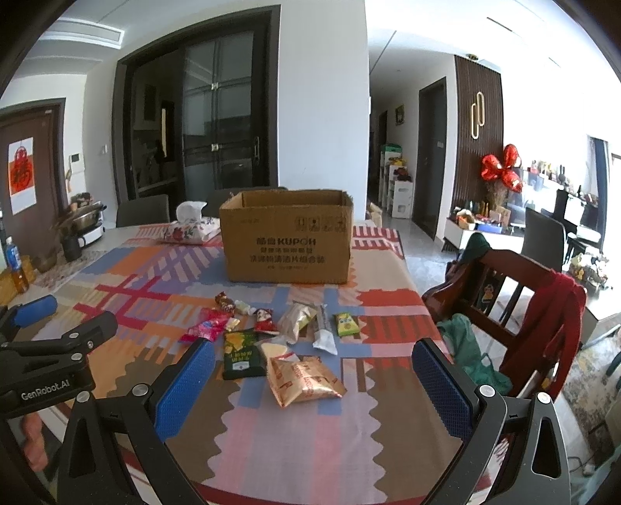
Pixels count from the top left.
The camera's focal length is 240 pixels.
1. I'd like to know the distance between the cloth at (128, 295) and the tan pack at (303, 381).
approx. 426 millimeters
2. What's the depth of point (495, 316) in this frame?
approx. 1399 millimeters
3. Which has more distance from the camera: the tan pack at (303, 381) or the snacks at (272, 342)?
the snacks
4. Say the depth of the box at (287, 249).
approx. 414 millimeters
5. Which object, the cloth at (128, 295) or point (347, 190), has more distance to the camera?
point (347, 190)
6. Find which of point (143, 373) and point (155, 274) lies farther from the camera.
point (155, 274)
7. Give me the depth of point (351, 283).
approx. 453 millimeters
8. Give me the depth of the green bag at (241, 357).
approx. 271 millimeters
